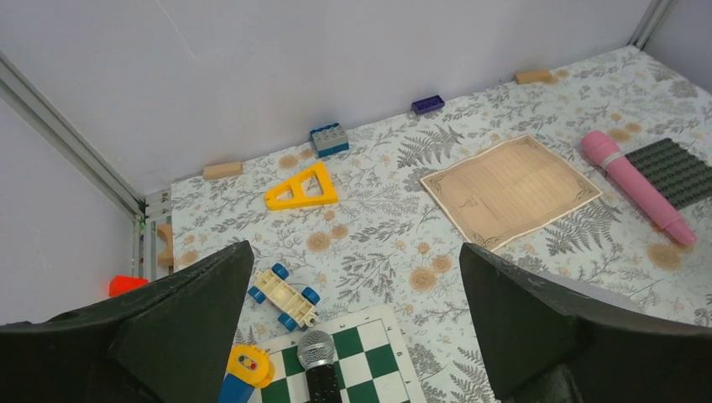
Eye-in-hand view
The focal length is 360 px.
Looking down the gripper's axis, the fingertips are behind the chessboard at (377, 375) by 0.052 metres.
The lateral correction needed for the chessboard at (377, 375) is to the right.
